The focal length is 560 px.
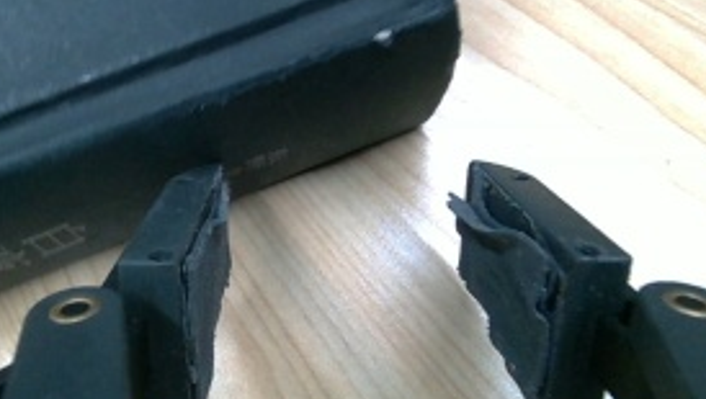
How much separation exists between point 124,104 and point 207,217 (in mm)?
27

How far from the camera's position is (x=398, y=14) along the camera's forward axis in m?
0.097

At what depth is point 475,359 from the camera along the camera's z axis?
0.109 meters

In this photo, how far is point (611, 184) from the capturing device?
12.6 centimetres

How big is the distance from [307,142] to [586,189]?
6.1 centimetres

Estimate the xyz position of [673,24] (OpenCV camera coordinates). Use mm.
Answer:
(80, -44, 146)

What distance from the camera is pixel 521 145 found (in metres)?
0.129

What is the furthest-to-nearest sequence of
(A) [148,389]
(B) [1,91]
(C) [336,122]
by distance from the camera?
(C) [336,122] > (B) [1,91] > (A) [148,389]

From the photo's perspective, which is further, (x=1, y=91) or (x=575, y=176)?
(x=575, y=176)

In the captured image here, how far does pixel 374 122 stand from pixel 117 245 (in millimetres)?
55

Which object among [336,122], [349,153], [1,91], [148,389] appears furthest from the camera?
[349,153]

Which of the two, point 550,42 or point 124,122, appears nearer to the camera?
point 124,122

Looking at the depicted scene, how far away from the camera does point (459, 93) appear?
13.6 cm

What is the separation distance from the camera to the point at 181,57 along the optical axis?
9.1 centimetres

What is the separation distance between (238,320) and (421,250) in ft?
0.129

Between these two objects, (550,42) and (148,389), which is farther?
(550,42)

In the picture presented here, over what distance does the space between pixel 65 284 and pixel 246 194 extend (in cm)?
4.0

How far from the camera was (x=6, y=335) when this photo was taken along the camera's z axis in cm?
10.7

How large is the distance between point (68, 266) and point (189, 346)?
46mm

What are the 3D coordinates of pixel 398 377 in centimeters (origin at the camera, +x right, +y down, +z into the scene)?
(0.8, 3.3, 10.7)

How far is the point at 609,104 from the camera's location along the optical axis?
135mm

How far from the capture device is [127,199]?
0.093m

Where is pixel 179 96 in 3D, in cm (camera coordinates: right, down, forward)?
(-2.9, -1.7, 8.9)
